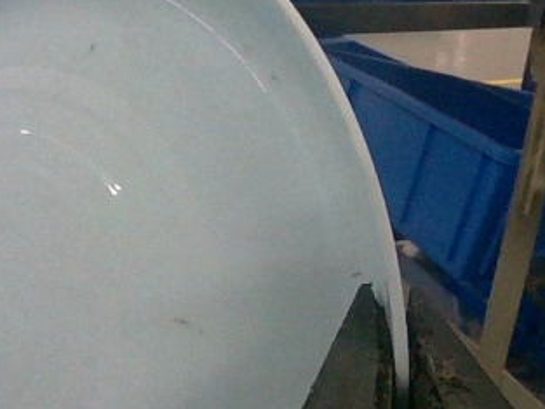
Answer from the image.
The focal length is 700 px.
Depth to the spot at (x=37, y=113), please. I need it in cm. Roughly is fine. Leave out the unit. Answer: 14
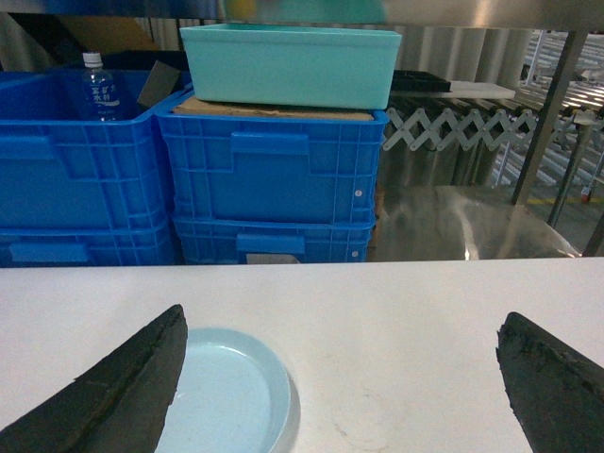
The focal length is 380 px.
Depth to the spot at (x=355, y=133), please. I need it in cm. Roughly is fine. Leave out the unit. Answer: 51
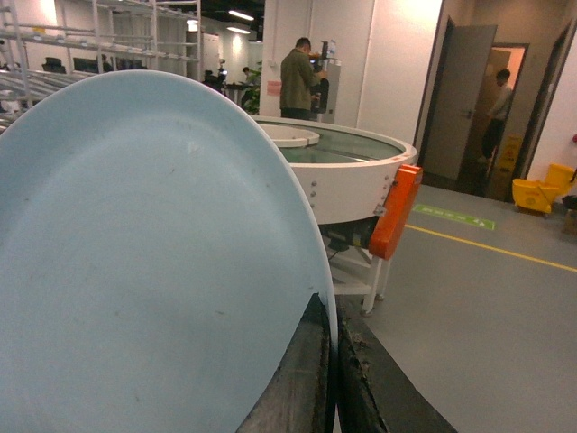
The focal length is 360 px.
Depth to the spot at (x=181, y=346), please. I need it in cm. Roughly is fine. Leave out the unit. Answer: 12
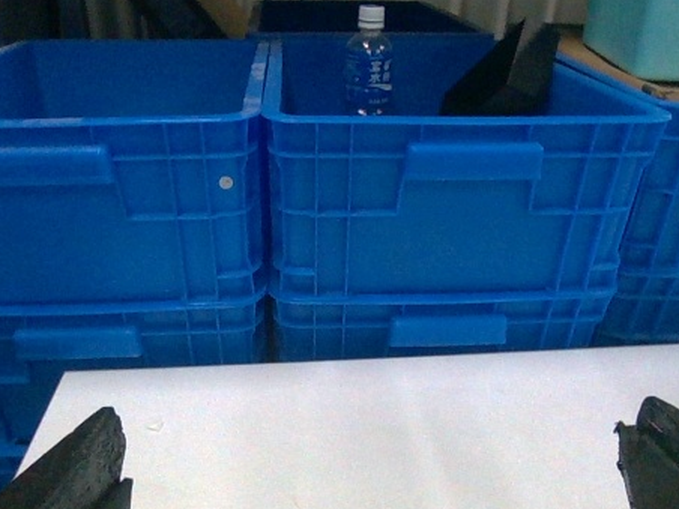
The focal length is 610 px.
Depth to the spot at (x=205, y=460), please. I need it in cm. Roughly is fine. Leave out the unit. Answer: 42
